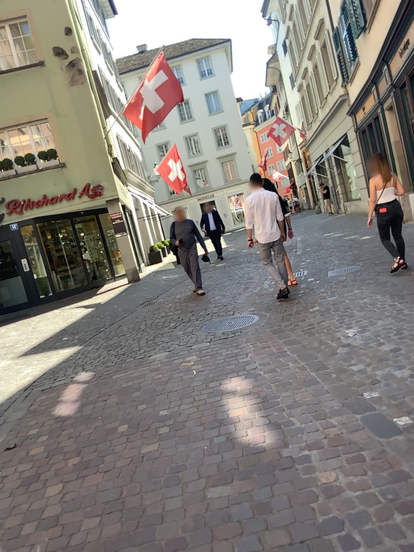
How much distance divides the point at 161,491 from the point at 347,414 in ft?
3.85

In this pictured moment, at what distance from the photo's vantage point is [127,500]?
2.35 metres

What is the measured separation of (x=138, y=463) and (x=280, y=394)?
110 centimetres

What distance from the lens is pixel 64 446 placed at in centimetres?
320

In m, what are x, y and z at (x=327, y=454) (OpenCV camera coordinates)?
(0.62, 0.93, 2.36)

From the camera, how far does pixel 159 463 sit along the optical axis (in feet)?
8.67

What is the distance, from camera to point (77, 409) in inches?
153

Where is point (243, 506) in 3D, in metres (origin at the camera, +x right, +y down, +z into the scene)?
(0.16, 1.06, 2.09)

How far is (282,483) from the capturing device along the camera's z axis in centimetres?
220

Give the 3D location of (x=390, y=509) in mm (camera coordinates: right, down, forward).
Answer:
(755, 970, 1895)

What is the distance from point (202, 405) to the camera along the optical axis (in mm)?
3340

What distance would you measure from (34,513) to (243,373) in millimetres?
1896

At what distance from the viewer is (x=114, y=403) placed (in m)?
3.81

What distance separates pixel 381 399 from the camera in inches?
111

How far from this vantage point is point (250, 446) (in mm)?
2611
